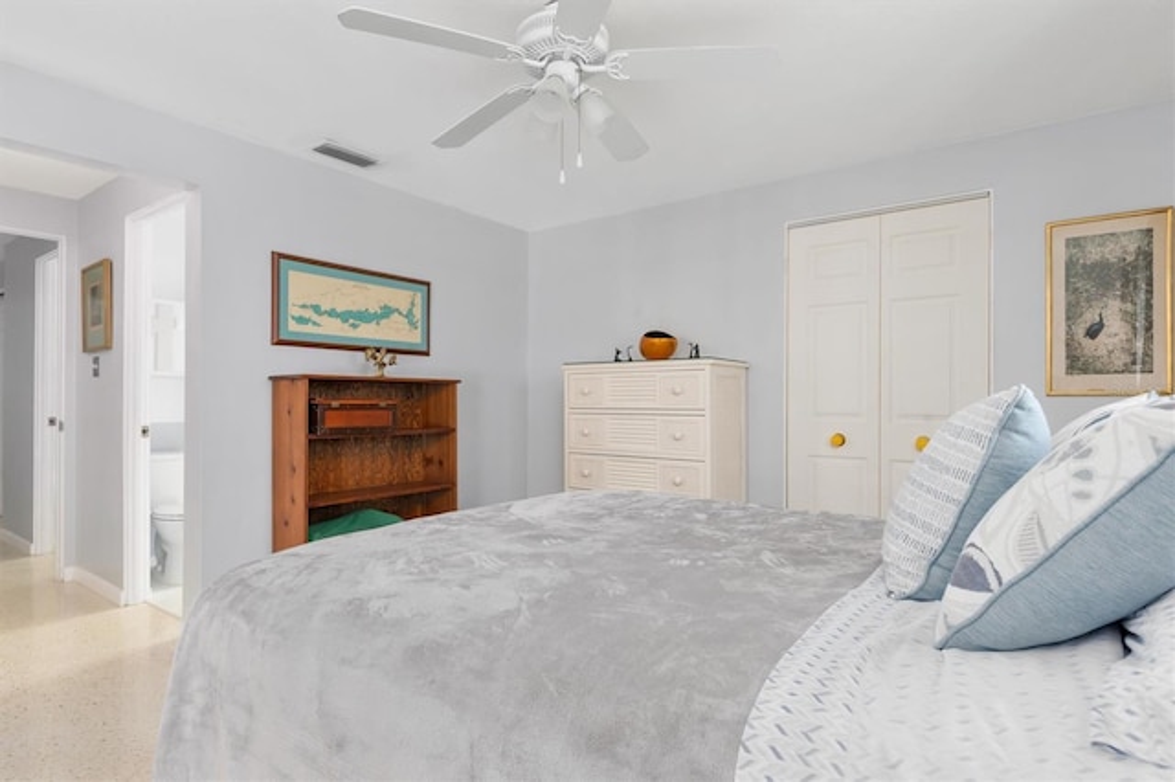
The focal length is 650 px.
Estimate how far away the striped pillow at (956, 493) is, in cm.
107.4
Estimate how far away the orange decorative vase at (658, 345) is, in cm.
394.3
